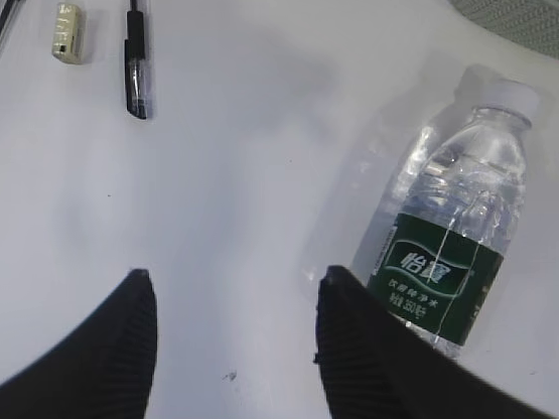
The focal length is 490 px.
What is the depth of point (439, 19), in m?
0.32
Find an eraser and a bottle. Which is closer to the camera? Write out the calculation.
Eraser: at (68, 31), depth ≈ 29.8 cm
Bottle: at (448, 248), depth ≈ 26.2 cm
Comparison: 26.2 < 29.8
Answer: bottle
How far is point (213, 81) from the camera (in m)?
0.32
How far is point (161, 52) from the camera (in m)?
0.32
